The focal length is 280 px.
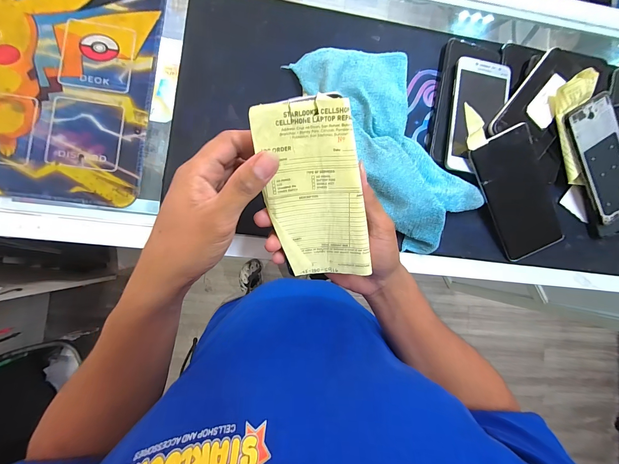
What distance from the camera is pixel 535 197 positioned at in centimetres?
34.7

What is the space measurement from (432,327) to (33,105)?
1.675 ft

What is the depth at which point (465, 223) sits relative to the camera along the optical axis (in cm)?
35.3

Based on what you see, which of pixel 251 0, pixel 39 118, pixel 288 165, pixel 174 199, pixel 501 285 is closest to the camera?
pixel 174 199

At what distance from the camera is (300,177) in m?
0.234

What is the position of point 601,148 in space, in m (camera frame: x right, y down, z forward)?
(0.376, -0.107, 0.358)

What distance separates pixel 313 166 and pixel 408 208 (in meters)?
0.130

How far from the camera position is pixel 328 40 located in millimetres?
348

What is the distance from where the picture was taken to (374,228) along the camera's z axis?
0.262m

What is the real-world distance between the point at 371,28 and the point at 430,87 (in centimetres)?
10.8

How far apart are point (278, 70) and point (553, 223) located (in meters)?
0.395

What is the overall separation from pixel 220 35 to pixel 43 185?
0.860ft

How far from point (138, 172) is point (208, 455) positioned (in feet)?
0.939

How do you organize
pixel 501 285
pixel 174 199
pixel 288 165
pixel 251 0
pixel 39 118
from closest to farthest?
pixel 174 199 < pixel 288 165 < pixel 39 118 < pixel 251 0 < pixel 501 285

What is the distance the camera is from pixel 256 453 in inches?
6.20

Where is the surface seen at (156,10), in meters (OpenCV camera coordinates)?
(-0.181, -0.263, 0.330)

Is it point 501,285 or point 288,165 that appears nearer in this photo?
point 288,165

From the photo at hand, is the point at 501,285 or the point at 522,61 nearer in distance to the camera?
the point at 522,61

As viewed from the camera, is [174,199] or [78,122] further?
[78,122]

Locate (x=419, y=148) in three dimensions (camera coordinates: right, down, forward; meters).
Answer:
(0.131, -0.099, 0.331)

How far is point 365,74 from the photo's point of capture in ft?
1.081

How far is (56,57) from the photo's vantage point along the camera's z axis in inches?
12.28

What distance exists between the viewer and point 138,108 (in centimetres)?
31.8
